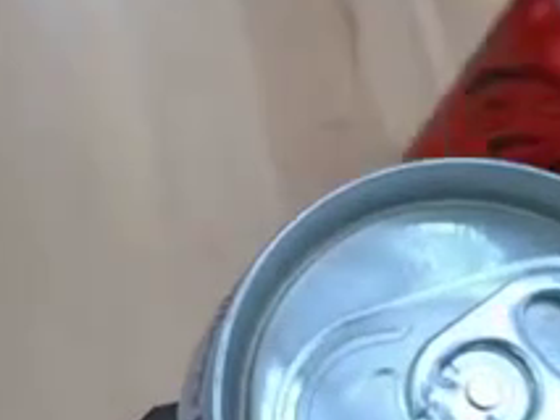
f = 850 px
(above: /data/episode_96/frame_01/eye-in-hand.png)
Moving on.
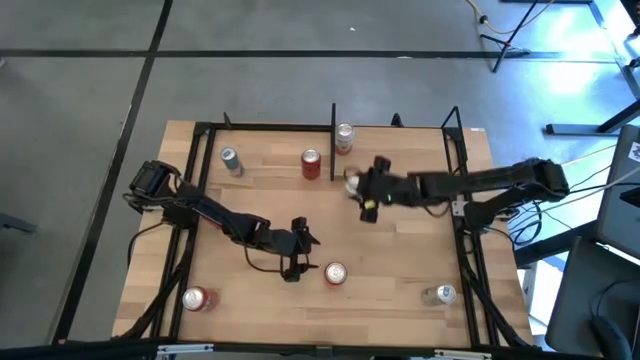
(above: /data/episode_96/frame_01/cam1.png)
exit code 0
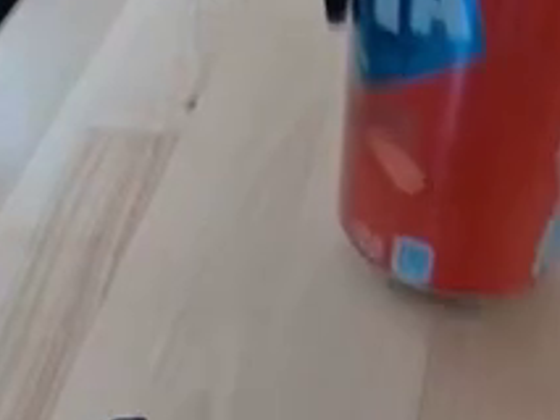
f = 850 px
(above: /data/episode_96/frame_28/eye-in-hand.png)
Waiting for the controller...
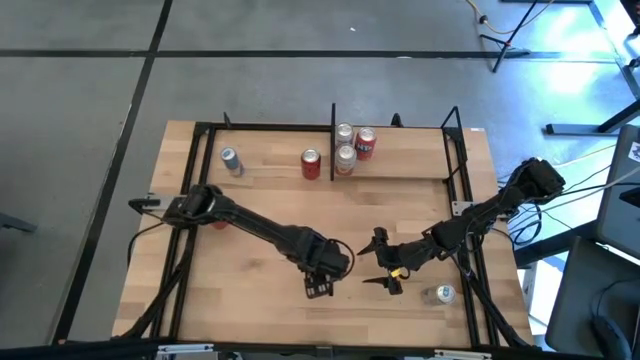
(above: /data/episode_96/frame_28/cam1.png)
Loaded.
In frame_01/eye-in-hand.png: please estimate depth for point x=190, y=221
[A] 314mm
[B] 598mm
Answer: A
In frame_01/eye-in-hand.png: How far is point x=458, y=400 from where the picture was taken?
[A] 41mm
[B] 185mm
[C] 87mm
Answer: C
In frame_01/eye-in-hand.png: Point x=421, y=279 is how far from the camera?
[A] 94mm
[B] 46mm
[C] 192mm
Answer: A
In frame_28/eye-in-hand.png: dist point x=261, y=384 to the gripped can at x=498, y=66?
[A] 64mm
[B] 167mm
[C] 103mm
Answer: C
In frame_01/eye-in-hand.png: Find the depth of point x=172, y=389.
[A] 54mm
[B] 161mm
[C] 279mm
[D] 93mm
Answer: C
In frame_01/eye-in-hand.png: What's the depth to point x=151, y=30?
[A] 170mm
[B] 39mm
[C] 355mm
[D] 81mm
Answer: C
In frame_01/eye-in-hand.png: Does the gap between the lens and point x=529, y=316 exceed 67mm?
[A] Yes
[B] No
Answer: A
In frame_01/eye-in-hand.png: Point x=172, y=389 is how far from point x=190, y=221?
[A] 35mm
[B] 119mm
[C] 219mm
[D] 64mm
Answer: D
